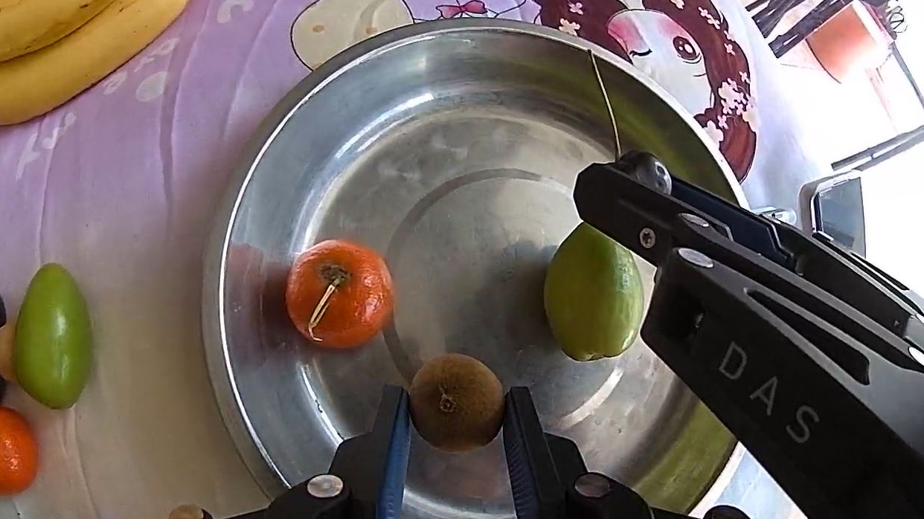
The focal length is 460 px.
The location of the brown kiwi at pixel (455,395): how do I move the green mango at pixel (592,278) there, using the camera's left/right, up/down and forward/back?
(A) left 2.0 in; up 1.2 in; back 1.9 in
(B) right 2.0 in; up 1.2 in; back 1.9 in
(C) left 2.0 in; down 1.2 in; back 1.9 in
(D) right 2.0 in; down 1.2 in; back 1.9 in
=> C
Versus the steel bowl at pixel (439,147), is the green mango further right or further left in the image?
(A) left
(B) right
=> B
With the steel bowl at pixel (439,147) as the destination, does the brown kiwi travel closer to the camera or farther from the camera?
(A) closer
(B) farther
=> B
Is the brown kiwi narrow enough to fit between gripper fingers that open to 1.6 in?
(A) No
(B) Yes
=> B
Which is it in the photo: is the green mango up or down from the steel bowl at pixel (439,147)?
(A) up
(B) down
=> B
